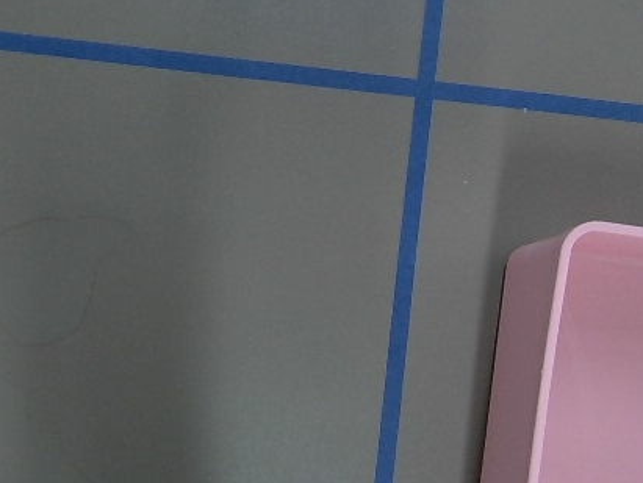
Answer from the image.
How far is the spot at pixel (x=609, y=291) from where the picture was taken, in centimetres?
Around 40.2 centimetres

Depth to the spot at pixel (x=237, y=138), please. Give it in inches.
Around 15.5 inches

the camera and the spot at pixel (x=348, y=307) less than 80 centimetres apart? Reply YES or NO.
YES

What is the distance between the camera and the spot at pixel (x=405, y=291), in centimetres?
Around 39.8 centimetres

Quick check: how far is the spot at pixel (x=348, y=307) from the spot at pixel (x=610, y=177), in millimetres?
Around 163 millimetres

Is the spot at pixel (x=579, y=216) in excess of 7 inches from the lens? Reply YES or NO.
YES

